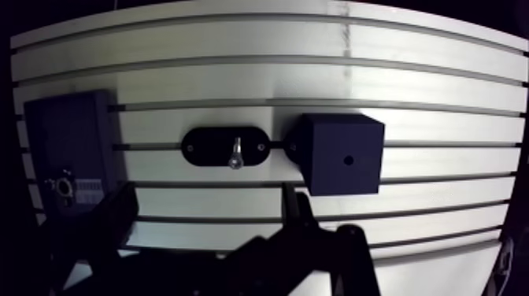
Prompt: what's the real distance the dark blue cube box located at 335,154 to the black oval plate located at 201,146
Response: 15.3 centimeters

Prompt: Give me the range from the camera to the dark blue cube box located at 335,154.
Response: 28.8 centimeters

